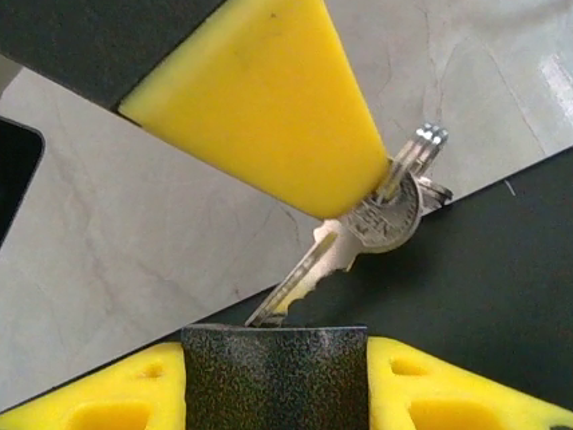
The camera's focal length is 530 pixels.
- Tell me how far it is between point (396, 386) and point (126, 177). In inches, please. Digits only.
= 12.0
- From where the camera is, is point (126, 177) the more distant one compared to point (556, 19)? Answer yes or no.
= yes
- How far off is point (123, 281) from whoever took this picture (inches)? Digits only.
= 13.0
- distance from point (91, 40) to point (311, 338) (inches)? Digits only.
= 2.3
